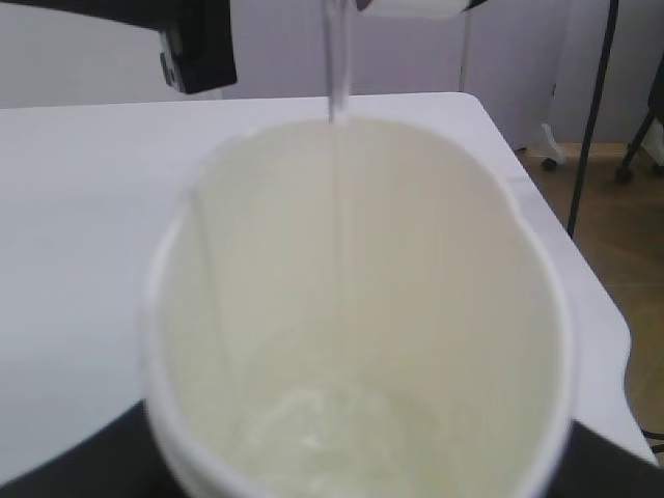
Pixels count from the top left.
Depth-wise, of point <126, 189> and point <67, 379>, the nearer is point <67, 379>.
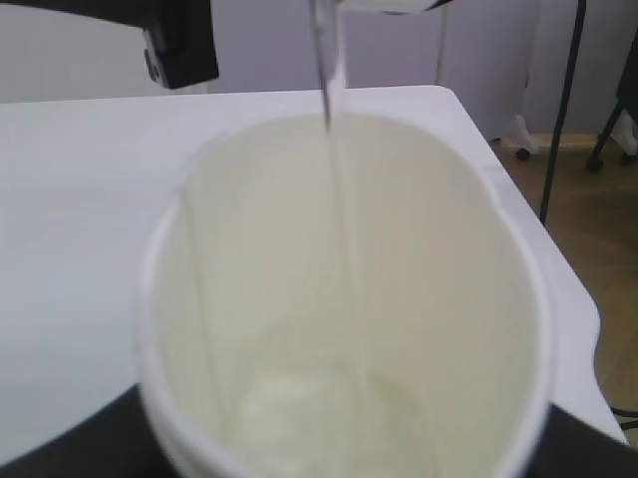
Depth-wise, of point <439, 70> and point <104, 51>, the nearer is point <104, 51>.
